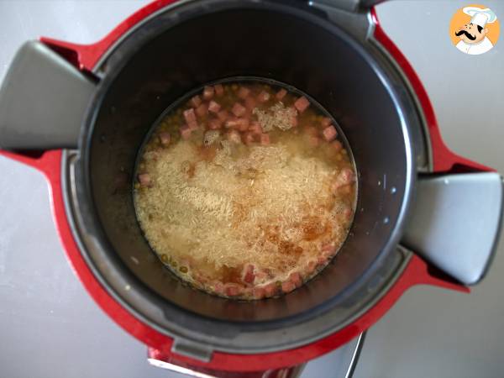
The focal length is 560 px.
In this image, the depth of the cooking liquid is roughly 55.8 cm.
From the image, the width of the cooking liquid is estimated at 22.0 cm.
